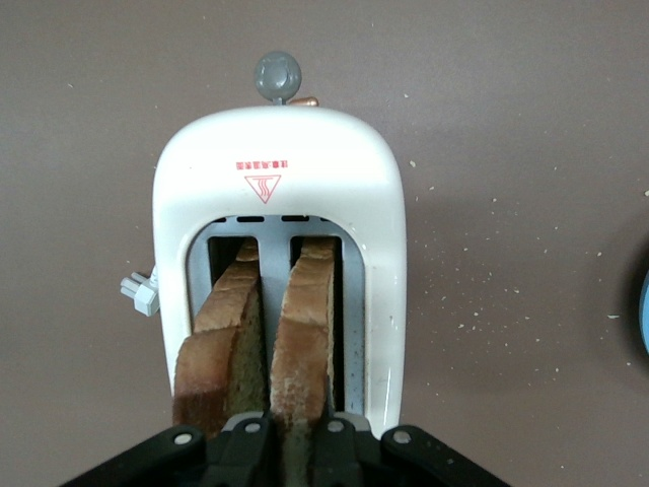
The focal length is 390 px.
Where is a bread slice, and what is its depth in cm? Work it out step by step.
Position in the image: (304, 324)
Opposite edges: (273, 357), (330, 365)
Span in pixels = sqrt((330 - 273)**2 + (365 - 357)**2) = 58 px
Real span ~ 2.1 cm
Depth = focal length * real span / span in pixels = 390 * 2.1 / 58 = 14.1 cm
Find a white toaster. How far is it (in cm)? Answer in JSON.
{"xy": [283, 193], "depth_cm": 18.1}
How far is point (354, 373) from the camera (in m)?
0.203
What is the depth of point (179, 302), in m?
0.198
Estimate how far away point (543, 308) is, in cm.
35.1
